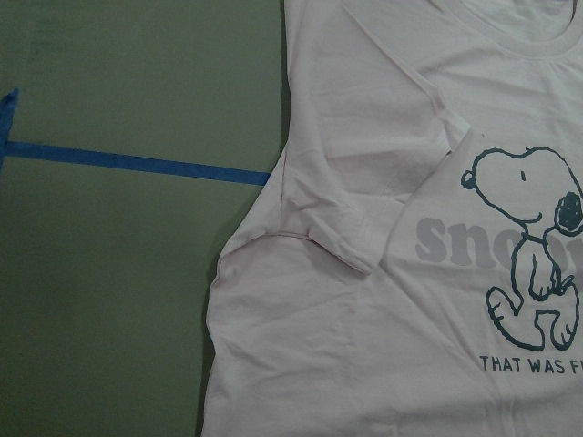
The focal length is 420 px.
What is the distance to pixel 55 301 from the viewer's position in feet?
0.848

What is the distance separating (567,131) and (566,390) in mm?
222

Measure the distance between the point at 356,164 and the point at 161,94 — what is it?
0.497 ft

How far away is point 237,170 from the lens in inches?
11.96

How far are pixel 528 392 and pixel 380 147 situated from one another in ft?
0.705

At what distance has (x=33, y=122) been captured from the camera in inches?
10.96

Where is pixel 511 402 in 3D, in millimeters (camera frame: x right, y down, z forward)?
(161, 133, 309)

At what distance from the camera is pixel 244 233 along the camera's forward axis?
0.290 m

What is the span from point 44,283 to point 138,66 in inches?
6.34

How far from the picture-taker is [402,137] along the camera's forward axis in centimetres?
33.8

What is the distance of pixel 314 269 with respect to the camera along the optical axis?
0.297 meters

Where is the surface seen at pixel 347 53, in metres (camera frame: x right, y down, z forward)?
(0.045, -0.137, 0.347)

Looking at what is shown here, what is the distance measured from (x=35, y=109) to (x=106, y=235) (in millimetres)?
98

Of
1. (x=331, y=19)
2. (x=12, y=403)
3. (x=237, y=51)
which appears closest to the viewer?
(x=12, y=403)

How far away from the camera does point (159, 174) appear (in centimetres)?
29.0

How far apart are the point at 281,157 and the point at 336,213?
5.8 centimetres

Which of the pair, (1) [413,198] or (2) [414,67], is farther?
(2) [414,67]

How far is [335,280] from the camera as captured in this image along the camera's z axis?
0.299m

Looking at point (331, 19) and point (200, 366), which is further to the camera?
point (331, 19)

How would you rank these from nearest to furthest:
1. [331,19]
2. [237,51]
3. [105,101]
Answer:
[105,101] < [237,51] < [331,19]

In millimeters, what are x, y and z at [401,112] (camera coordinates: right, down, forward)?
(89, -88, 344)

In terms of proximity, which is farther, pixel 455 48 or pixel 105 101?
pixel 455 48

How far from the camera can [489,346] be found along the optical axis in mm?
315
